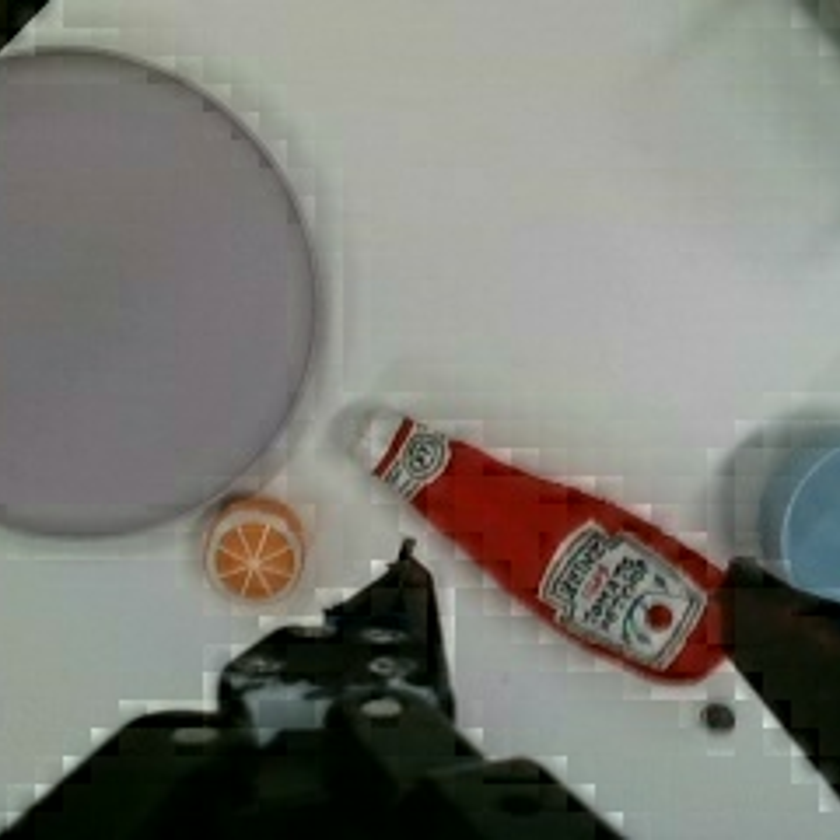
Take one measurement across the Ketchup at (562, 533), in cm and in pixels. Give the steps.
Real size: about 6.2 cm
Endpoints: (528, 603), (585, 490)
Size in pixels = sqrt((585 - 528)^2 + (603 - 490)^2) = 127 px
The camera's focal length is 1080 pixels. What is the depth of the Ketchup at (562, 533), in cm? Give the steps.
Depth = focal length * real size / size in pixels = 1080 * 6.2 / 127 = 52.7 cm
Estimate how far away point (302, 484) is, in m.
0.558
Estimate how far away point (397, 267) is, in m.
0.563
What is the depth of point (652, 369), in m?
0.563
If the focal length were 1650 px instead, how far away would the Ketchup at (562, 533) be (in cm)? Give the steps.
Depth = focal length * real size / size in pixels = 1650 * 6.2 / 127 = 80.6 cm
